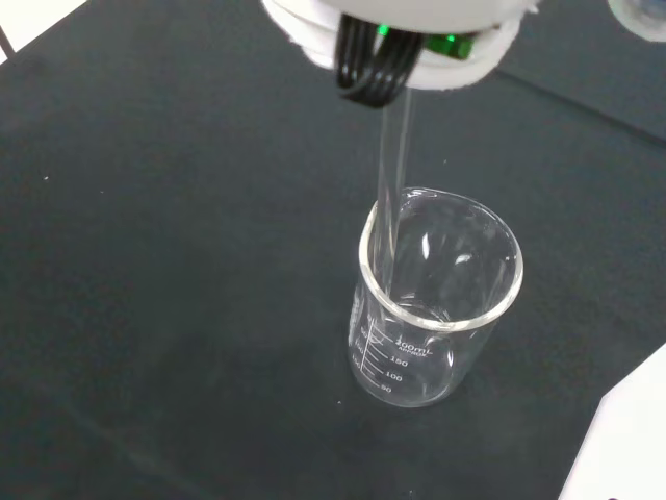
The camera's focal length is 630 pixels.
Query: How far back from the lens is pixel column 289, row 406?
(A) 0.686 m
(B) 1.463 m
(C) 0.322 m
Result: C
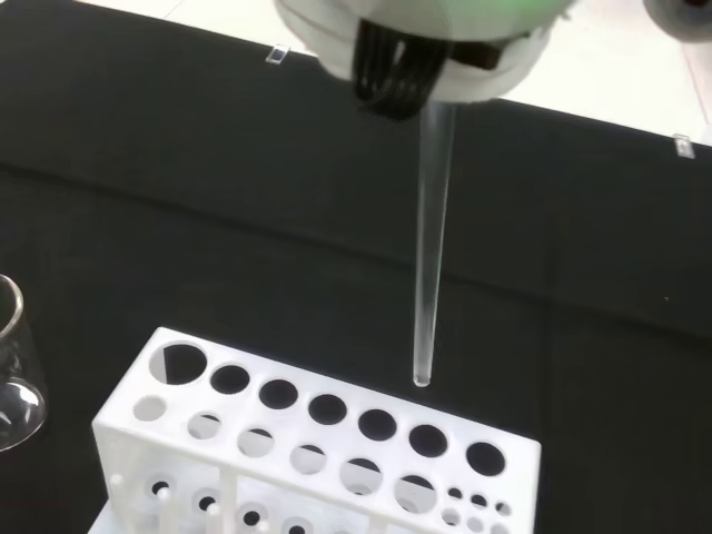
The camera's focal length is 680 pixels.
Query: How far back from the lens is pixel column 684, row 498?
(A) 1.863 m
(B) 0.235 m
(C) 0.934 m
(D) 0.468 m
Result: D
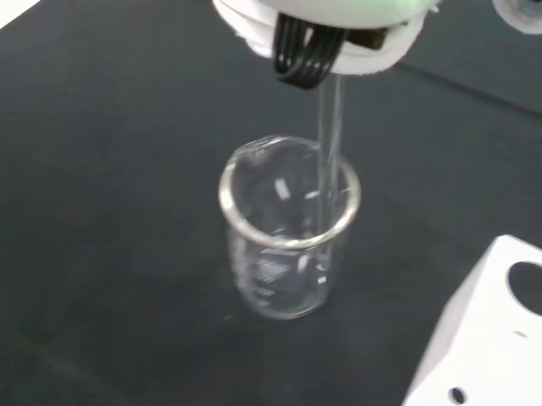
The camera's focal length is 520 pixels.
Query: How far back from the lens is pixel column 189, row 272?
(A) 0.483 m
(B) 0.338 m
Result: B
